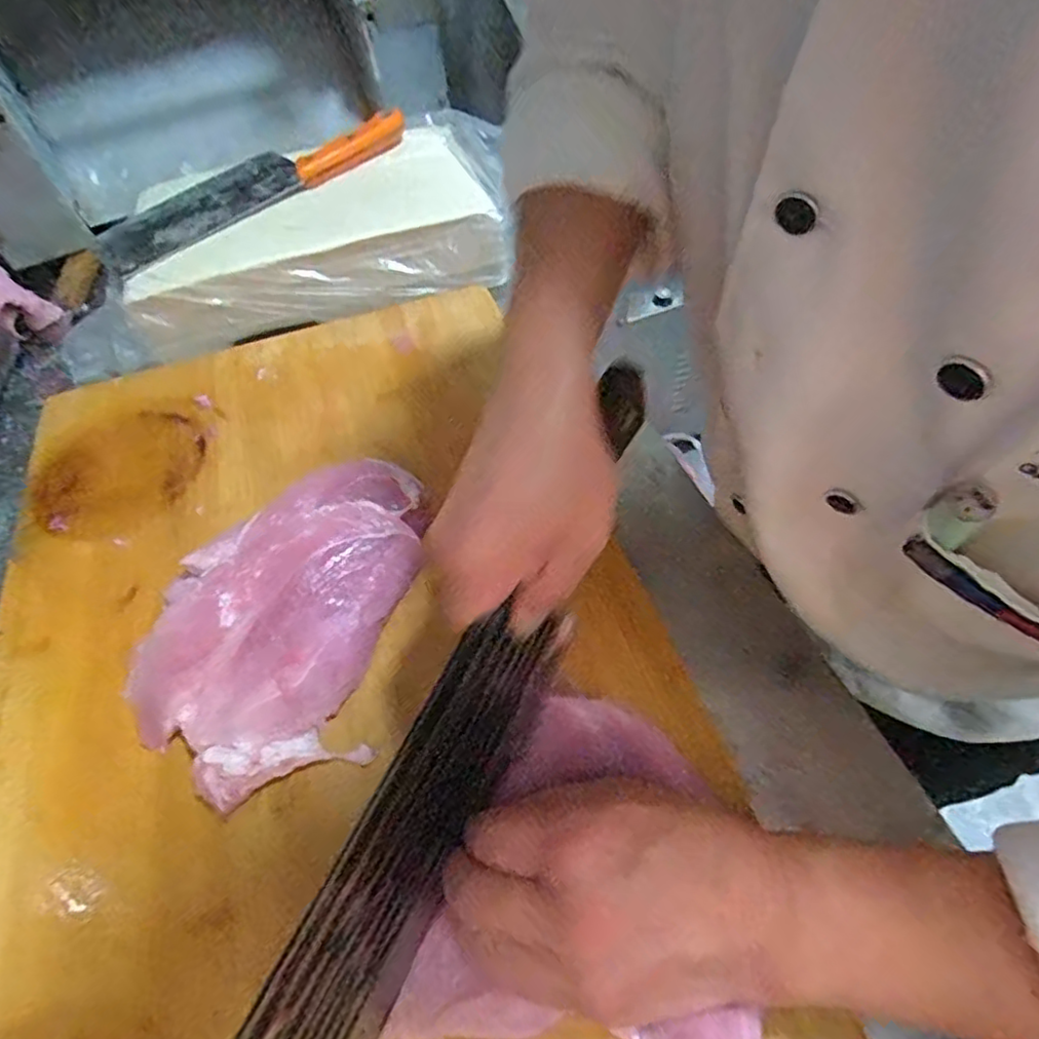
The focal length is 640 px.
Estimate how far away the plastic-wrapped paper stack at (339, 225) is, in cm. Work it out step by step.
Endpoints: (123, 288), (503, 199)
True size: about 35.1 cm
Size in pixels = sqrt((503 - 123)^2 + (288 - 199)^2) = 390 px
Depth = focal length * true size / size in pixels = 640 * 35.1 / 390 = 57.6 cm
